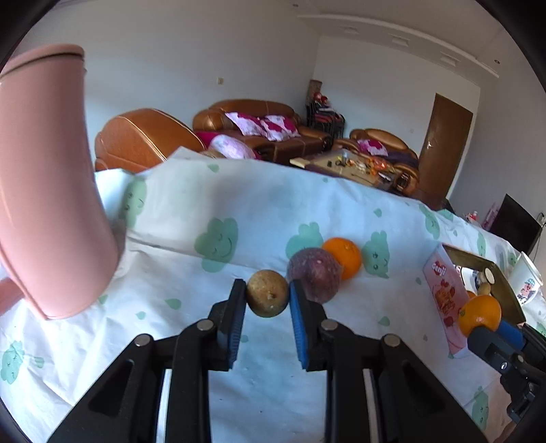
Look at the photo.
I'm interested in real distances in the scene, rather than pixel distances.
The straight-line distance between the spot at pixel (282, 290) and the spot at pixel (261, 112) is 3043mm.
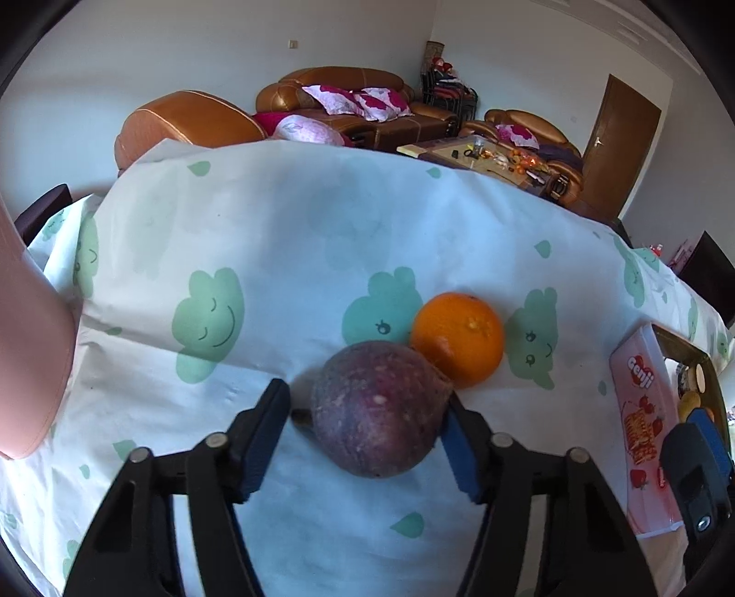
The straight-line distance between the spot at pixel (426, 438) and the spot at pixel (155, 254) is 162mm.
